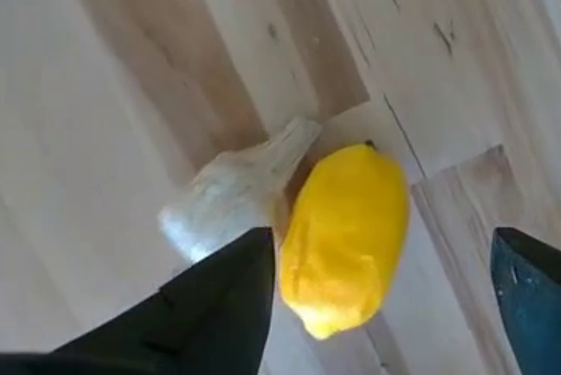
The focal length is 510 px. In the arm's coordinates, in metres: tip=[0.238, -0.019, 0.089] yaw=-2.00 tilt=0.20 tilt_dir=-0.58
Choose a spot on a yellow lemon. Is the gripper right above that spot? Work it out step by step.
Yellow lemon: at (344, 260)
Going straight down, the gripper lands at: (368, 194)
Gap right in the image ≈ -0.009 m
Gap up in the image ≈ -0.022 m
Image right, in the arm's axes = (cos(yaw), sin(yaw)) = (cos(-2.00), sin(-2.00)) = (-0.416, -0.909)
Image up, in the arm's axes = (-sin(yaw), cos(yaw)) = (0.909, -0.416)
Move = gap right × image right + gap up × image up = -0.009 × (-0.416, -0.909) + (-0.022) × (0.909, -0.416) = (-0.016, 0.017) m
New position = tip + move = (0.238, -0.019) + (-0.016, 0.017) = (0.222, -0.002) m
Length of the move = √((-0.016)² + 0.017²) = 0.023 m
Lined up (within 0.02 m)? 0.023 ≥ 0.02, so no
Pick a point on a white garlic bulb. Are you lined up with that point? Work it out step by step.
White garlic bulb: at (224, 199)
Going straight down, the gripper lands at: (368, 194)
Gap right in the image ≈ -0.050 m
Gap up in the image ≈ -0.002 m
Image right, in the arm's axes = (cos(yaw), sin(yaw)) = (cos(-2.00), sin(-2.00)) = (-0.416, -0.909)
Image up, in the arm's axes = (-sin(yaw), cos(yaw)) = (0.909, -0.416)
Move = gap right × image right + gap up × image up = -0.050 × (-0.416, -0.909) + (-0.002) × (0.909, -0.416) = (0.019, 0.046) m
New position = tip + move = (0.238, -0.019) + (0.019, 0.046) = (0.257, 0.027) m
Length of the move = √(0.019² + 0.046²) = 0.050 m
Lined up (within 0.02 m)? 0.050 ≥ 0.02, so no
